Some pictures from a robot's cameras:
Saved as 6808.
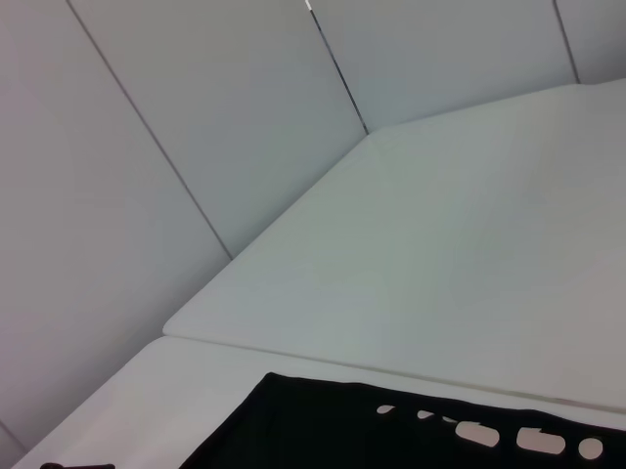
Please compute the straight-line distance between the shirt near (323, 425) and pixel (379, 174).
52.1 centimeters
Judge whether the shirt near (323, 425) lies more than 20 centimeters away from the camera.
yep
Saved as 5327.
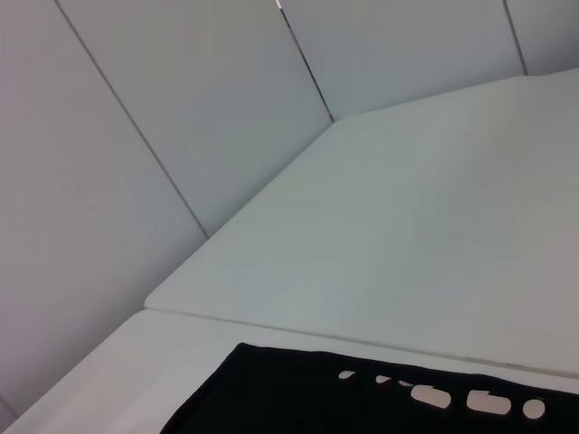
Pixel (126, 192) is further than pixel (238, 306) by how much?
17.3 centimeters
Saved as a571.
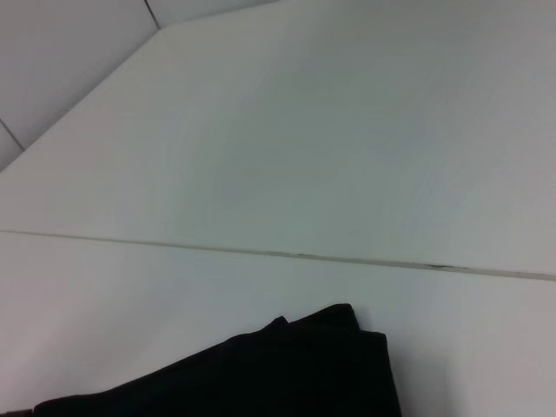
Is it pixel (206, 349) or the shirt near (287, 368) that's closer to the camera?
the shirt near (287, 368)
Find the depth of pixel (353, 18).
77.2 centimeters
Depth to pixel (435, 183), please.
44.5 centimeters
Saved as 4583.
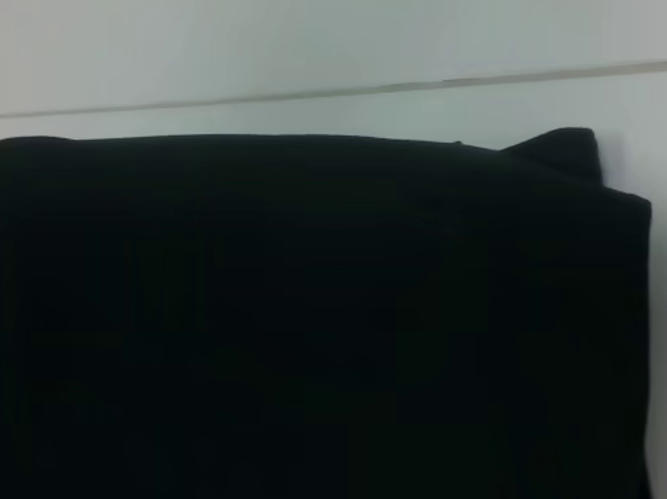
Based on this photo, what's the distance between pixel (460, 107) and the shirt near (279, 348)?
14.1 centimeters
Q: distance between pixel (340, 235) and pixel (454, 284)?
4.1 centimeters
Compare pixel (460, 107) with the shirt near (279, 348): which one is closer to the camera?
the shirt near (279, 348)
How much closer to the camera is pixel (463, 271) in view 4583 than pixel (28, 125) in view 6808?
47.6 centimeters
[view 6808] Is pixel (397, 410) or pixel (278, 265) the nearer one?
pixel (397, 410)
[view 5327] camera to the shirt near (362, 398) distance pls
44.8 centimeters
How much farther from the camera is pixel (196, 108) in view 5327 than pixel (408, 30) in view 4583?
51.5 centimeters
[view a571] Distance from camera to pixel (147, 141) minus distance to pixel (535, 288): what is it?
37.6 centimeters
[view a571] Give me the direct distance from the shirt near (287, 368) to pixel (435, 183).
20.9 centimeters
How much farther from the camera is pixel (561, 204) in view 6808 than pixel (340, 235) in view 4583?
32.4 centimeters
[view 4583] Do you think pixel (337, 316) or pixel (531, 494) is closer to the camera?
pixel (531, 494)
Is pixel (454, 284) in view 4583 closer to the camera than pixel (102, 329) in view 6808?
yep
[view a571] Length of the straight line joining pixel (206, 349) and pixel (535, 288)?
22.8 centimeters
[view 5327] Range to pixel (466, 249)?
55.7 centimeters
